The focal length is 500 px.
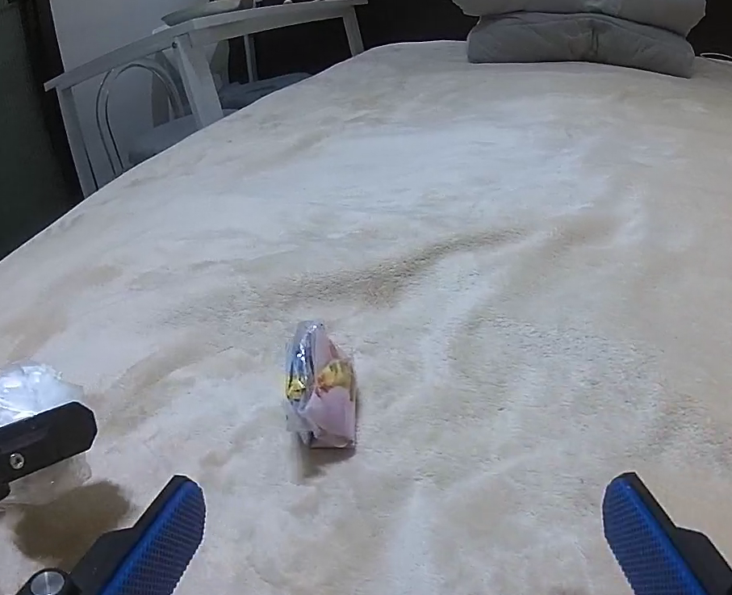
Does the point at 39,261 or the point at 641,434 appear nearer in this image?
the point at 641,434

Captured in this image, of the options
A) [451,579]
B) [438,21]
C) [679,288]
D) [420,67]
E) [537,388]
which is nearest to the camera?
[451,579]

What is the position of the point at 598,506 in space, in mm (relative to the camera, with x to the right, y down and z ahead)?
(85, 76, 156)

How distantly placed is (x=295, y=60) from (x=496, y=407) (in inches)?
76.28

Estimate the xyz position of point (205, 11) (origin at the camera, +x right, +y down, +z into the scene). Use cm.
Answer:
(-36.7, -64.9, 94.3)

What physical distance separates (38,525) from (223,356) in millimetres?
135

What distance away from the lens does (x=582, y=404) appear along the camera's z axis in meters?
0.20

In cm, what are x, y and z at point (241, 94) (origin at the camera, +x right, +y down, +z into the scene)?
(-46.1, -75.1, 167.8)

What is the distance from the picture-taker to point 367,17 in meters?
1.67

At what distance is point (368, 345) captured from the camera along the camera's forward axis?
25.4 centimetres

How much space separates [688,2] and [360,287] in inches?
49.79

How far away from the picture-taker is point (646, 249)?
0.28m

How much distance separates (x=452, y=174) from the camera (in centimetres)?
44.4

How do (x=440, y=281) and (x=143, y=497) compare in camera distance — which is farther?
(x=440, y=281)

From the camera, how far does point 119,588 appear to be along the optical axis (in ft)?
0.22

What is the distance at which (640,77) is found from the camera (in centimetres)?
88.5

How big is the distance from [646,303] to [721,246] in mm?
107

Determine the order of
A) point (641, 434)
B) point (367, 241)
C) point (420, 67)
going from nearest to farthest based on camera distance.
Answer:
1. point (641, 434)
2. point (367, 241)
3. point (420, 67)

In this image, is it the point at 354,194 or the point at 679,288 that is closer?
the point at 679,288

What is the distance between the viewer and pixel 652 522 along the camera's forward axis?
3.16 inches

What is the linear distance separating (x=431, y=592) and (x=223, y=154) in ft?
2.06

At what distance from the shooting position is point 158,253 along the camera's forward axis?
1.287 ft

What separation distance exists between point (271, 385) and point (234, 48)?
2.02m
